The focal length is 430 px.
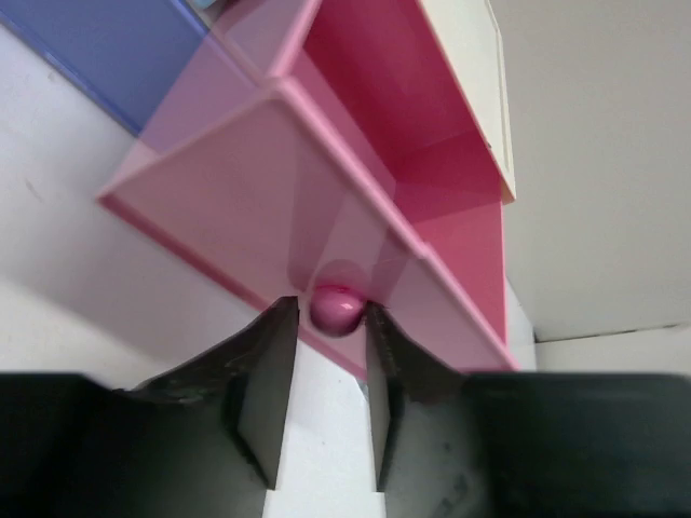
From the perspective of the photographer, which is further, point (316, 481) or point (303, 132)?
point (316, 481)

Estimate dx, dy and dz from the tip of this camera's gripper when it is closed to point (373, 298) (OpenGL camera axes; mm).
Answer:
(15, 5, 5)

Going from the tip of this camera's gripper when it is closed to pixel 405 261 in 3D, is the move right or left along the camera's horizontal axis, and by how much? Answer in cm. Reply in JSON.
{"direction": "right", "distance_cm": 2.4}

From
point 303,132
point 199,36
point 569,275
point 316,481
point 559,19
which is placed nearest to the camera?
point 303,132

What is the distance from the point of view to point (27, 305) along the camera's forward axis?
16.9 cm

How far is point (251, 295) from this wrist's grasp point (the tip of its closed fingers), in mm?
32

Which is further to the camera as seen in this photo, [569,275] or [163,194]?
[569,275]

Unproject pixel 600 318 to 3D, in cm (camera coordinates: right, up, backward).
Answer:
(56.7, -12.4, -93.4)

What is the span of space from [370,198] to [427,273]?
34 mm

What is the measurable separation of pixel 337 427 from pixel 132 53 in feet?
0.88

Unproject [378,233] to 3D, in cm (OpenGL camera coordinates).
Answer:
(0.9, 0.8, -11.6)

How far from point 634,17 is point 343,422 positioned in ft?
1.78

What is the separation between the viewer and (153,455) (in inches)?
1.93

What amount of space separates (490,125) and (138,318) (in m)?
0.20

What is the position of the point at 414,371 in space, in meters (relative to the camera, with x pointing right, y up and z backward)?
(0.014, -0.022, -0.084)

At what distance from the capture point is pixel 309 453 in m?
0.28

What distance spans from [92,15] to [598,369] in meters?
1.05

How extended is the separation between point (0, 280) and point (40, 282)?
0.01 metres

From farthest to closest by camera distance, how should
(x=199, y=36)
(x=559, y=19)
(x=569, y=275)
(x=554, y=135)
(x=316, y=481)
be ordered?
(x=569, y=275) → (x=554, y=135) → (x=559, y=19) → (x=316, y=481) → (x=199, y=36)

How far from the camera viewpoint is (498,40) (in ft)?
1.00

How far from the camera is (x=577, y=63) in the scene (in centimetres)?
52.8

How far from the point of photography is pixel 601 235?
74.5cm

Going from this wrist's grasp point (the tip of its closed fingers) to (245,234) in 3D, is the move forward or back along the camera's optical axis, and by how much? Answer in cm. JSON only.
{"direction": "back", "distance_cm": 2.2}

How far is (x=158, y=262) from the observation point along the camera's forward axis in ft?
0.73

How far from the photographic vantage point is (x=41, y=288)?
0.17 metres

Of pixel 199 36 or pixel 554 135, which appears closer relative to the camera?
pixel 199 36

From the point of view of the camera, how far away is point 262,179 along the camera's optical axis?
106 mm
